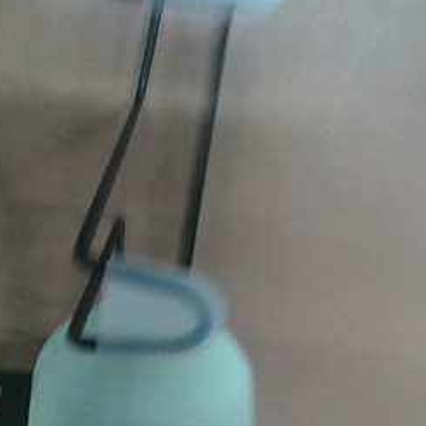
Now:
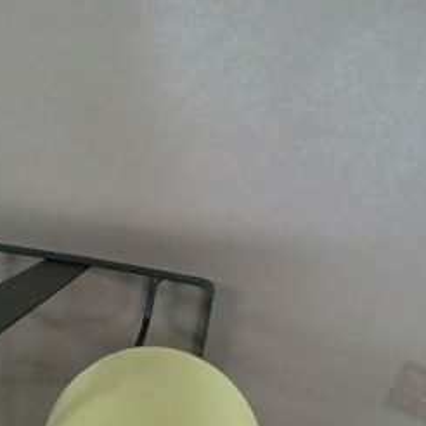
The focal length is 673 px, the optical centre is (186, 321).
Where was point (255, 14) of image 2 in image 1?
out of view
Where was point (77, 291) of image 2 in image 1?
out of view
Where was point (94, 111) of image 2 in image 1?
out of view
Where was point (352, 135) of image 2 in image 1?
out of view
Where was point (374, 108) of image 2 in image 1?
out of view
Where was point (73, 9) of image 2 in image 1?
out of view
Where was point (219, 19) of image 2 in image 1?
out of view
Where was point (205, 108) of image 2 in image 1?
out of view
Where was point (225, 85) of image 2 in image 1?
out of view
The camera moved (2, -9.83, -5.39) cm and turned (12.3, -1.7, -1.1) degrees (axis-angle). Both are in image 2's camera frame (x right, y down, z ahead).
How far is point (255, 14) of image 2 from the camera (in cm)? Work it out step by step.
In image 1: out of view, so can't triangulate
Depth by eye ≈ 27.6 cm
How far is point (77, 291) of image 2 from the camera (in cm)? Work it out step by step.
In image 1: out of view, so can't triangulate
Depth by eye ≈ 30.8 cm
